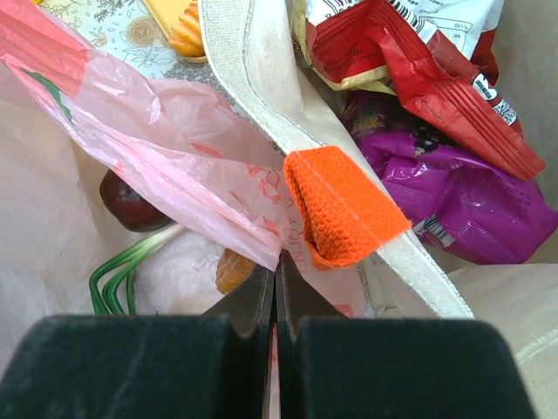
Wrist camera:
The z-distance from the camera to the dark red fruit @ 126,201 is 11.9 inches.
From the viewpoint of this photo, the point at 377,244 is 3.7 inches away.
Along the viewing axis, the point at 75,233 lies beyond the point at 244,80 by 9.1 inches.
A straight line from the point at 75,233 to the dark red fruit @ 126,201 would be 4.5 inches long.
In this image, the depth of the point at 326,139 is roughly 6.5 inches.
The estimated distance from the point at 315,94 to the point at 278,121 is 4.3 inches.
